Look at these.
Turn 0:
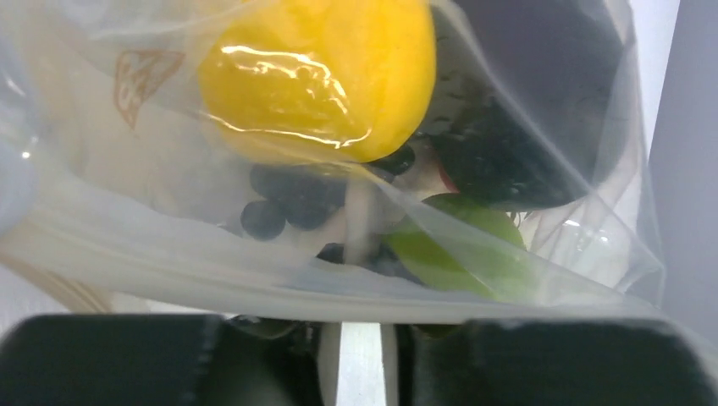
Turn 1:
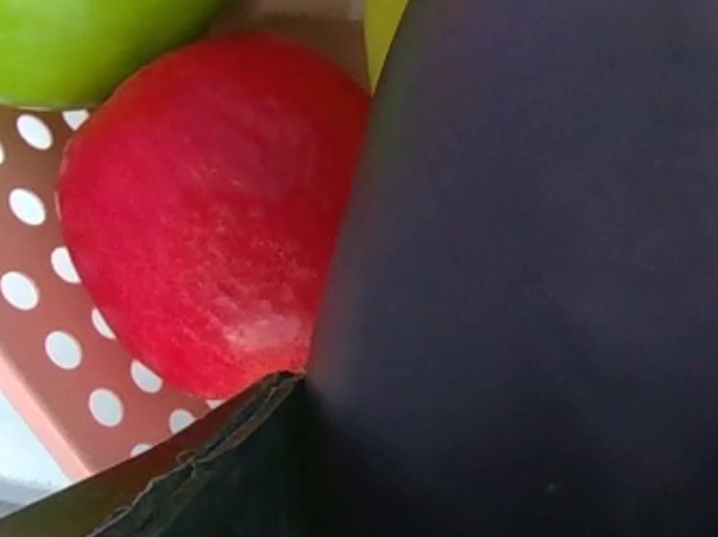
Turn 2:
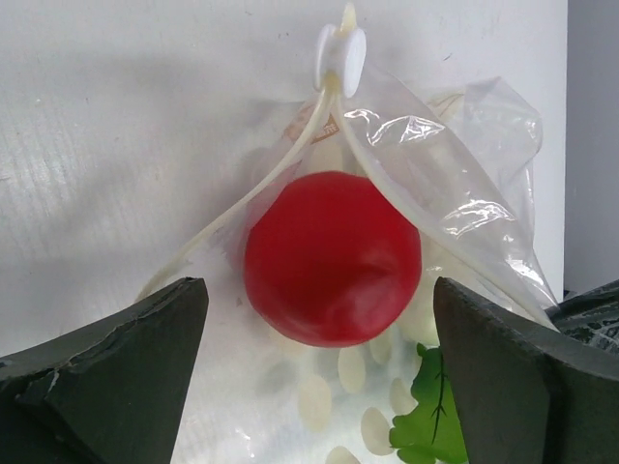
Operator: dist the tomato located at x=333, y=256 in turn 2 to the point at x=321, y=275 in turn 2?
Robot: 9mm.
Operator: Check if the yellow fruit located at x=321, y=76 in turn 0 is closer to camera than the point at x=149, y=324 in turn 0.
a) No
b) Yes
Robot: a)
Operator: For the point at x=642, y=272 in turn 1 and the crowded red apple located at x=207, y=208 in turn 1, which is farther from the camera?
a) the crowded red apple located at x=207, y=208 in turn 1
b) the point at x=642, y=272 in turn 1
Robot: a)
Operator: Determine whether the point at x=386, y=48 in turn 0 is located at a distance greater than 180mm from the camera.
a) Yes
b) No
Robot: b)
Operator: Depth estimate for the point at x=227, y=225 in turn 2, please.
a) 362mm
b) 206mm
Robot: b)
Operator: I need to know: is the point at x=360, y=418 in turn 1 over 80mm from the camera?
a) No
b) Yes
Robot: b)
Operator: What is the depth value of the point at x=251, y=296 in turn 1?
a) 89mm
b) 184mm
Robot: b)
